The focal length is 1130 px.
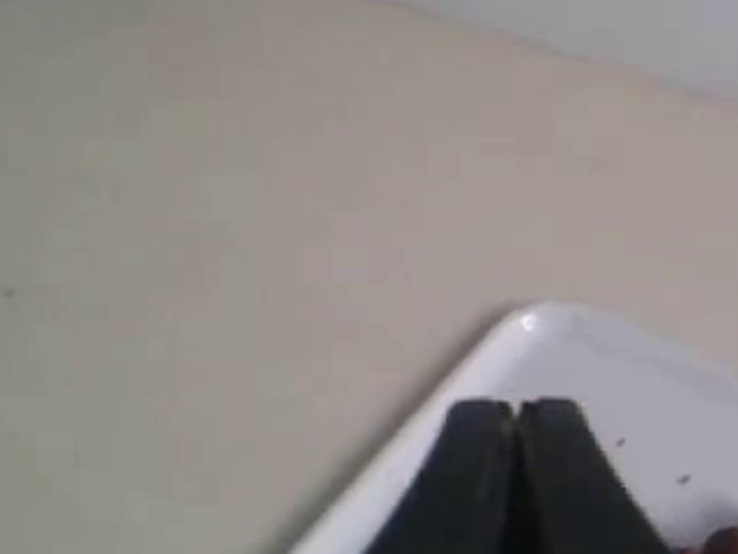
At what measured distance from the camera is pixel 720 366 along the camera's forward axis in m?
0.530

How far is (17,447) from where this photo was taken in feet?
1.845

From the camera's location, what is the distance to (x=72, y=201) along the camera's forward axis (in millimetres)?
701

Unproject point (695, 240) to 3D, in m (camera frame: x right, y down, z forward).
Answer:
(0.179, -0.019, 0.608)

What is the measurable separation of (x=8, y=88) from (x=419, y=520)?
772 mm

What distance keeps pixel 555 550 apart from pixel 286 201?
23.41 inches

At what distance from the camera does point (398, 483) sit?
508mm

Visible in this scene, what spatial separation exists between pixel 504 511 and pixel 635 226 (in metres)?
0.548

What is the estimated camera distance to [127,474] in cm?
54.0

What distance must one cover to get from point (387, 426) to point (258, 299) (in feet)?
0.381

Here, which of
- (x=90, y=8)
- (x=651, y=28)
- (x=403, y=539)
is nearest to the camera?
(x=403, y=539)

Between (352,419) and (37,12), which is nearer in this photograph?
(352,419)

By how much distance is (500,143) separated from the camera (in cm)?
69.5

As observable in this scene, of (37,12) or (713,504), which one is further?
(37,12)

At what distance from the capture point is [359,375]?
565mm

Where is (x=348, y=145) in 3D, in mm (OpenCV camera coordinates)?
(-13, -82, 712)

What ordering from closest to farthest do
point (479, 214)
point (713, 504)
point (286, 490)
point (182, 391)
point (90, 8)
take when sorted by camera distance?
point (713, 504), point (286, 490), point (182, 391), point (479, 214), point (90, 8)

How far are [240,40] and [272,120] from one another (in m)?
0.112

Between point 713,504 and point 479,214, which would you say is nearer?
point 713,504

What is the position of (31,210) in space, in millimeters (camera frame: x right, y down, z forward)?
(-197, -41, 700)

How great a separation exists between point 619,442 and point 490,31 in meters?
0.374

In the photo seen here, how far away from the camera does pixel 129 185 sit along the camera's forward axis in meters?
0.708

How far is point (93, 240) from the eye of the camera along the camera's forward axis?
67.0 cm
